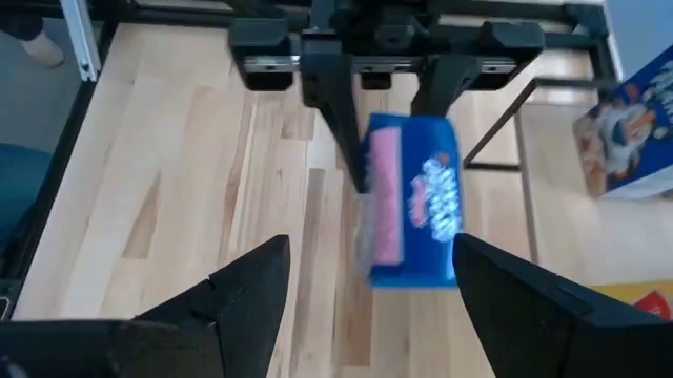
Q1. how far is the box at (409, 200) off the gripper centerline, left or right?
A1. Right by 1.8 cm

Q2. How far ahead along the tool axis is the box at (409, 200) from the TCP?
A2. ~3.8 cm

